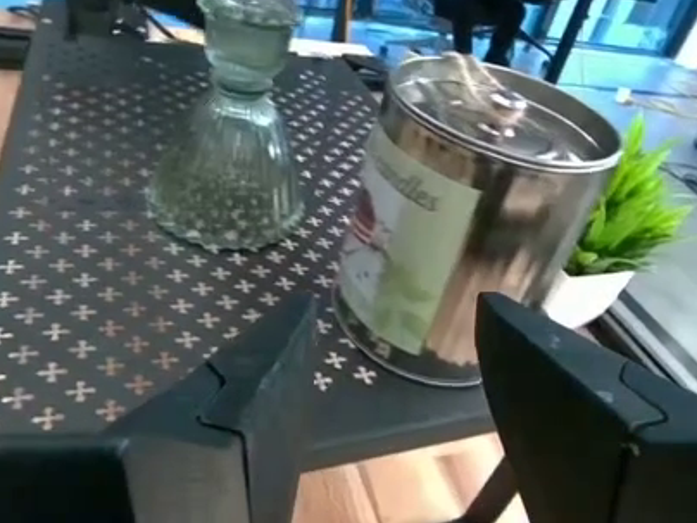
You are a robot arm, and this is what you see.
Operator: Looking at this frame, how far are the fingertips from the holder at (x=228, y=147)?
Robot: 5.3 in
